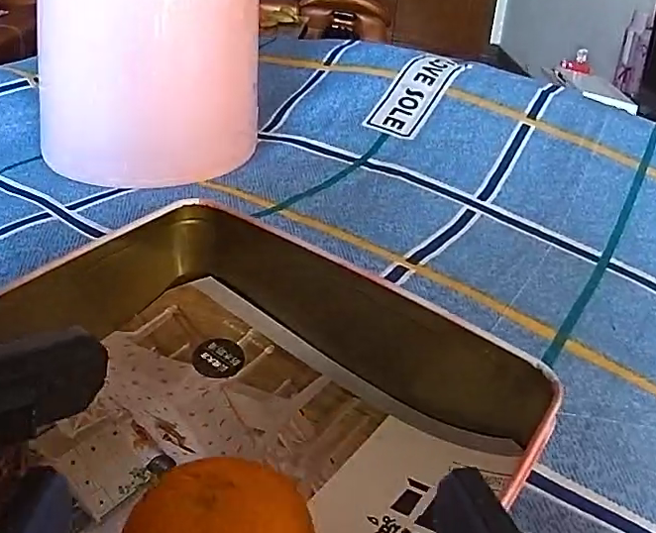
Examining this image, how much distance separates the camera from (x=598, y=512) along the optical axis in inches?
6.99

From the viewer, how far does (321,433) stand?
0.634 ft

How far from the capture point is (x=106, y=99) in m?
0.30

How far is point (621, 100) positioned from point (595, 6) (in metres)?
1.04

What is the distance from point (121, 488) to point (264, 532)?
0.06m

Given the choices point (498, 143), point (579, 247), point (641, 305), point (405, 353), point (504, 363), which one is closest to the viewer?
point (504, 363)

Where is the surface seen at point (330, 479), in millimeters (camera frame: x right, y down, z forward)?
(2, 65, 178)

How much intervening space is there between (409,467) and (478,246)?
0.505 feet

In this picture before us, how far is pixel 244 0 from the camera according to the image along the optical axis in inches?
12.34

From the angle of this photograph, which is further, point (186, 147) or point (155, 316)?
point (186, 147)

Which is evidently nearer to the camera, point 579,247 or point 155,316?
point 155,316

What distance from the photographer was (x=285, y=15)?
2850mm

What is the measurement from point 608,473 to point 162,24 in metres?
0.28

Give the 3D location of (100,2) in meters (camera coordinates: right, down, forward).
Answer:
(-0.111, -0.137, 0.274)

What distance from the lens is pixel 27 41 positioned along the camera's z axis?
231.4 centimetres

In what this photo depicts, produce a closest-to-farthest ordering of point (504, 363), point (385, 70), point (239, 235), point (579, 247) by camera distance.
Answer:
point (504, 363), point (239, 235), point (579, 247), point (385, 70)

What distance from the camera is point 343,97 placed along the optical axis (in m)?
0.41

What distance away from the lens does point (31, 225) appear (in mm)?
272

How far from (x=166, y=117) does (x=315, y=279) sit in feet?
0.52

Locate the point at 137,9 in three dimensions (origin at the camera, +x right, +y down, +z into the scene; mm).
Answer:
(-92, -132, 278)

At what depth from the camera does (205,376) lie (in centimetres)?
20.8

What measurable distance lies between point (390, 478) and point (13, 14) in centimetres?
301.0

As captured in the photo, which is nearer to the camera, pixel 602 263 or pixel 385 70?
pixel 602 263
